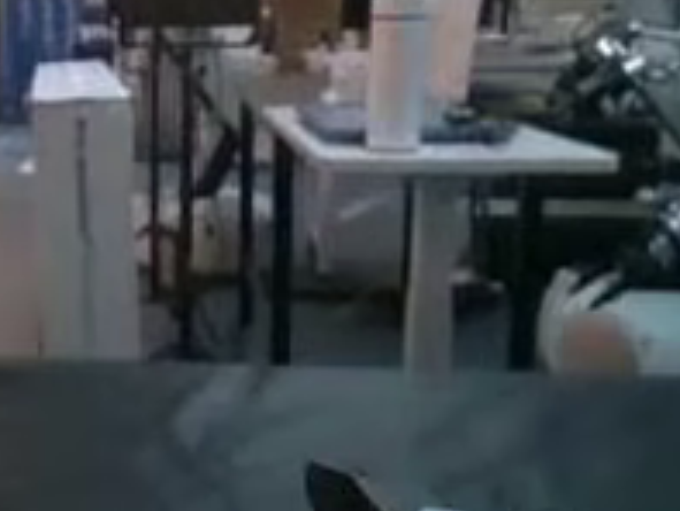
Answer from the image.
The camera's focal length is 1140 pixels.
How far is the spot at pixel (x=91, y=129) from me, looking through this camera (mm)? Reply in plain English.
The distance from the camera to the spot at pixel (x=91, y=129) is 1251 millimeters.
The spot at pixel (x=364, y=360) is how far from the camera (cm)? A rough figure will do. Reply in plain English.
Measured from the camera, the spot at pixel (x=364, y=360) is 318 centimeters away.
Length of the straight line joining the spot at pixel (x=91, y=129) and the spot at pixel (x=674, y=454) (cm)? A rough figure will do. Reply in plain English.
The segment joining the spot at pixel (x=91, y=129) and the spot at pixel (x=674, y=454) has a length of 82 centimeters.
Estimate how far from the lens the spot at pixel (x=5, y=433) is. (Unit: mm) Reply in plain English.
From where the picture was taken, the spot at pixel (x=5, y=433) is about 550 millimeters away.
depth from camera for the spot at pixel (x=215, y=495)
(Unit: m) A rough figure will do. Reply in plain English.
In this image, the depth of the spot at pixel (x=215, y=495) is roughly 0.51 meters.
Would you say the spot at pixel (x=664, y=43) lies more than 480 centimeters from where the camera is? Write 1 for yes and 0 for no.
0
